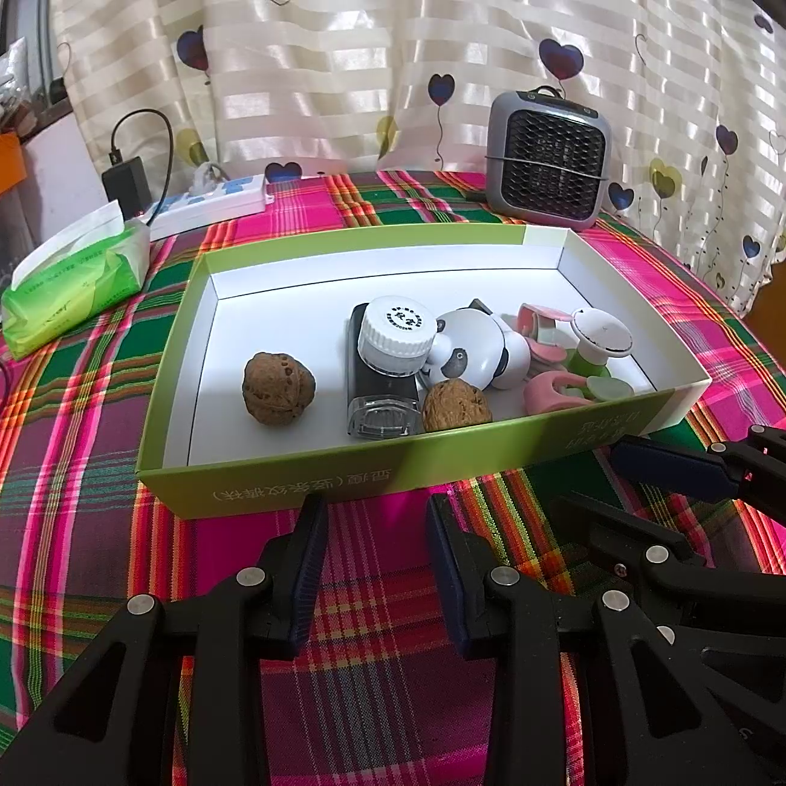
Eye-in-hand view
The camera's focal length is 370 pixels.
Question: Would the green tissue pack get closer to the centre if the camera's view shifted left?
Answer: Yes

Question: Which is safer from a crop that removes the top part of the photo, the white power strip or the white panda-shaped toy?
Answer: The white panda-shaped toy

Question: Suppose a depth sensor read the grey fan heater as exactly as far away as the white-topped green knob, and the reading for the white-topped green knob was accurate. Was the reading for the grey fan heater too high or too low?
Answer: Too low

Question: When the green tissue pack and the white-topped green knob are slid together sideways, which edge of the green tissue pack makes contact, right or left?
Answer: Right

Question: Which way should the camera pan to bring the white power strip to the middle of the frame: left or right?
Answer: Left

Question: If a crop box centered on the white panda-shaped toy were slid until it was centered on the white-topped green knob, would it slide right or left?
Answer: Right

